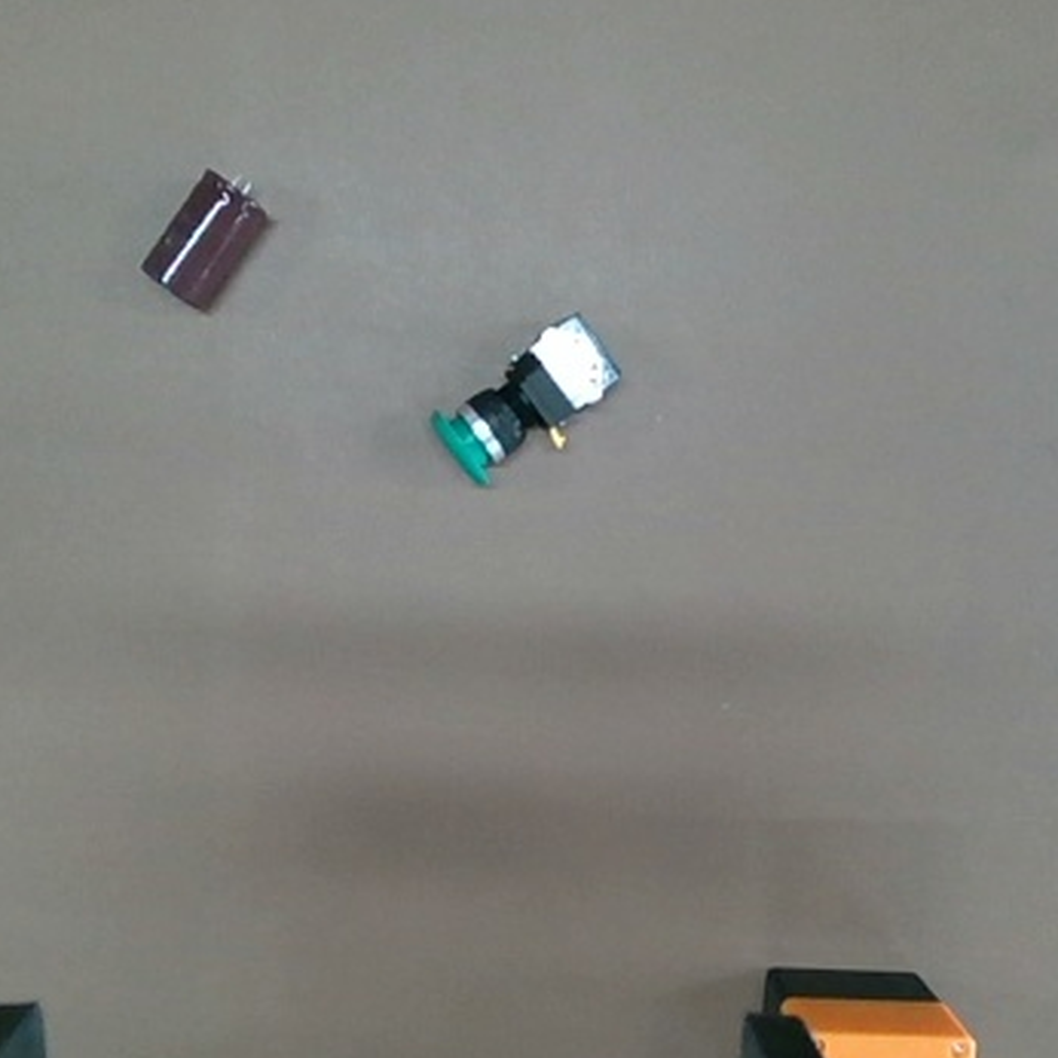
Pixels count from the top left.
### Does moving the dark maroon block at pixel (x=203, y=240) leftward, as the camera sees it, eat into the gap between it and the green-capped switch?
no

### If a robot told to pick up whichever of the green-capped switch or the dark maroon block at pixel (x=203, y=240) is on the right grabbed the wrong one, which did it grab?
the dark maroon block

